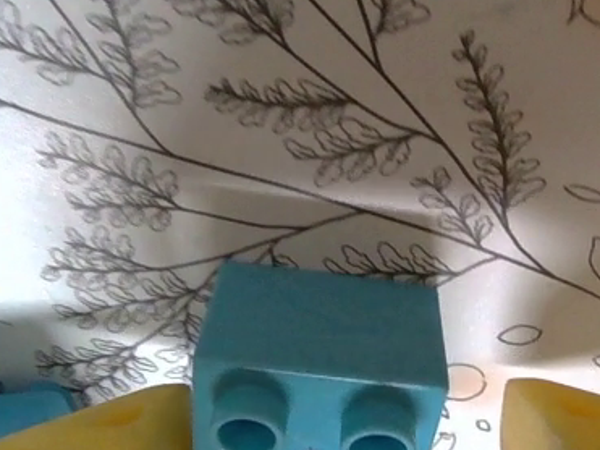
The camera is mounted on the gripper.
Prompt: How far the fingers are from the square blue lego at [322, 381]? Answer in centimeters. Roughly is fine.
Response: 2 centimeters

